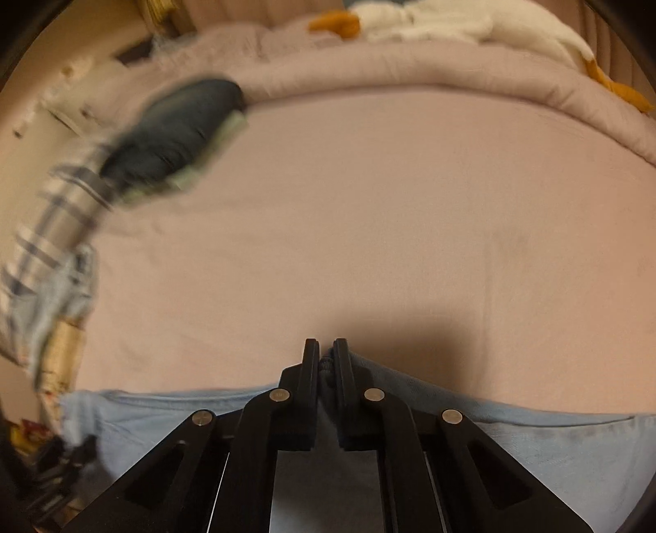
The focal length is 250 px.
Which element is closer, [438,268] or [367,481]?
[367,481]

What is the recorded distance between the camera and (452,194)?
170mm

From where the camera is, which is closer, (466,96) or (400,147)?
(400,147)

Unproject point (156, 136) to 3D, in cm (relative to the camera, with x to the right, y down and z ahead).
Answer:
(-23.5, -19.9, 24.5)

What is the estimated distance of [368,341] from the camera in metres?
0.138

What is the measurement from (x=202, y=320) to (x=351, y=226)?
0.435 ft

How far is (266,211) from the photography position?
0.695 feet

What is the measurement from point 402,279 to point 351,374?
0.261 ft

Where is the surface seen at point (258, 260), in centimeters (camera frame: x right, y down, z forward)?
(-5.3, -1.6, 18.7)

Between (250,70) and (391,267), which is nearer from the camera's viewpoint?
(391,267)

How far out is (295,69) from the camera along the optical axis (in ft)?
0.958

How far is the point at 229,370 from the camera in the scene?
0.150m

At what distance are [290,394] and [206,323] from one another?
0.409ft

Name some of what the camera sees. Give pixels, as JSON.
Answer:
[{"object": "pants", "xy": [533, 443]}]

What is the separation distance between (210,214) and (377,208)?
0.168 metres

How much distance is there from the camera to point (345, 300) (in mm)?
154

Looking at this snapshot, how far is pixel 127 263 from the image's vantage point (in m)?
0.250

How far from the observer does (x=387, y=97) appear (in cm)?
27.5
